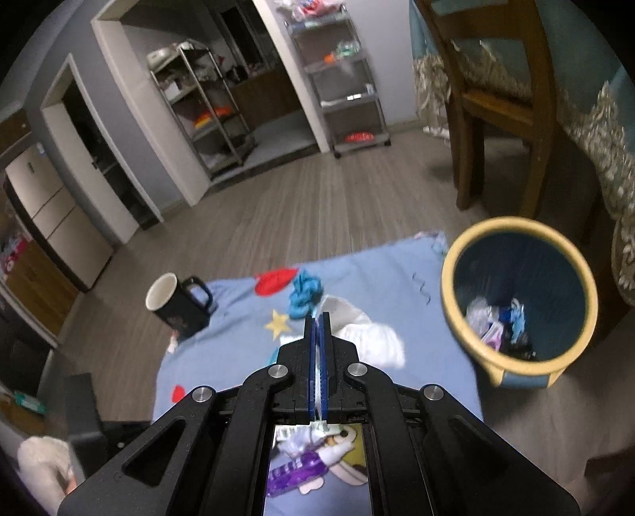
nearer of the point at [267, 280] and the point at [174, 96]: the point at [267, 280]
measured depth of the point at [454, 370]: 23.6 centimetres
the point at [138, 134] depth value: 128.4 centimetres
